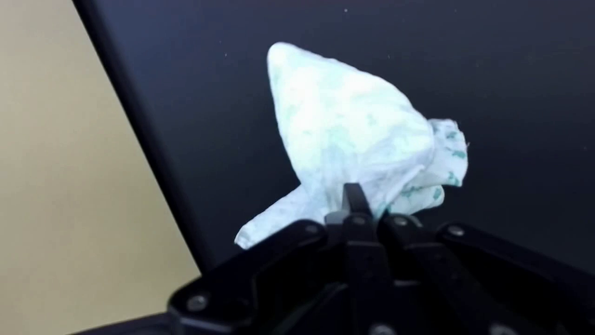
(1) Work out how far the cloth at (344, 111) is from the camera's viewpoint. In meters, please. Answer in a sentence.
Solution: The z-distance from the camera to the cloth at (344, 111) is 0.180 m.
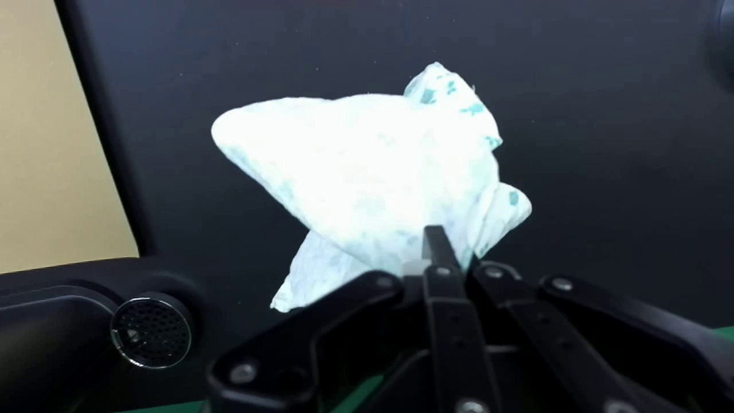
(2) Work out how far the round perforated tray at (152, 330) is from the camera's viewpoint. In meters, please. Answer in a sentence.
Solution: The z-distance from the camera to the round perforated tray at (152, 330) is 0.479 m.
